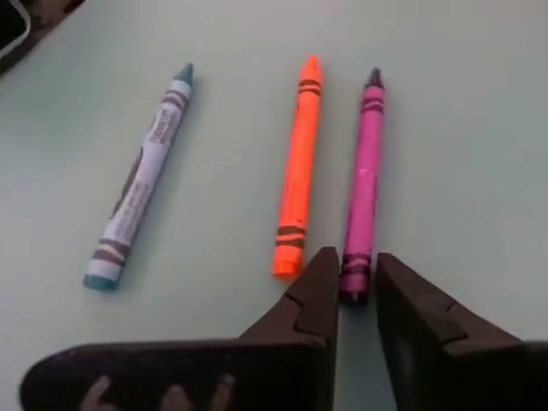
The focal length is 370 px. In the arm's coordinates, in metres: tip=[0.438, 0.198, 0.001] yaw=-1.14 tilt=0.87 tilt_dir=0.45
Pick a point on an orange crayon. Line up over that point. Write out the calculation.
Orange crayon: pixel (297, 171)
Going straight down, the gripper lands at: (363, 269)
Error right in the picture ≈ -0.019 m
Error up in the picture ≈ 0.026 m
Picture right, in the arm's axes = (cos(yaw), sin(yaw)) = (cos(-1.14), sin(-1.14)) = (0.418, -0.909)
Picture up, in the arm's axes = (-sin(yaw), cos(yaw)) = (0.909, 0.418)
Move = error right × picture right + error up × picture up = -0.019 × (0.418, -0.909) + 0.026 × (0.909, 0.418) = (0.016, 0.028) m
Target = tip + move = (0.438, 0.198) + (0.016, 0.028) = (0.454, 0.226) m
Distance to move = √(0.016² + 0.028²) = 0.032 m
Lined up before moving (within 0.02 m)? 0.032 ≥ 0.02, so no
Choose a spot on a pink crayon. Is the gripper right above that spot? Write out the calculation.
Pink crayon: pixel (363, 171)
Going straight down, the gripper lands at: (363, 269)
Error right in the picture ≈ 0.001 m
Error up in the picture ≈ 0.027 m
Picture right, in the arm's axes = (cos(yaw), sin(yaw)) = (cos(-1.14), sin(-1.14)) = (0.418, -0.909)
Picture up, in the arm's axes = (-sin(yaw), cos(yaw)) = (0.909, 0.418)
Move = error right × picture right + error up × picture up = 0.001 × (0.418, -0.909) + 0.027 × (0.909, 0.418) = (0.025, 0.010) m
Target = tip + move = (0.438, 0.198) + (0.025, 0.010) = (0.463, 0.208) m
Distance to move = √(0.025² + 0.010²) = 0.027 m
Lined up (within 0.02 m)? 0.027 ≥ 0.02, so no
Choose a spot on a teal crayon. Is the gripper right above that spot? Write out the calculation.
Teal crayon: pixel (142, 184)
Going straight down, the gripper lands at: (363, 269)
Error right in the picture ≈ -0.067 m
Error up in the picture ≈ 0.023 m
Picture right, in the arm's axes = (cos(yaw), sin(yaw)) = (cos(-1.14), sin(-1.14)) = (0.418, -0.909)
Picture up, in the arm's axes = (-sin(yaw), cos(yaw)) = (0.909, 0.418)
Move = error right × picture right + error up × picture up = -0.067 × (0.418, -0.909) + 0.023 × (0.909, 0.418) = (-0.007, 0.071) m
Target = tip + move = (0.438, 0.198) + (-0.007, 0.071) = (0.431, 0.269) m
Distance to move = √((-0.007)² + 0.071²) = 0.071 m
Lined up (within 0.02 m)? 0.071 ≥ 0.02, so no
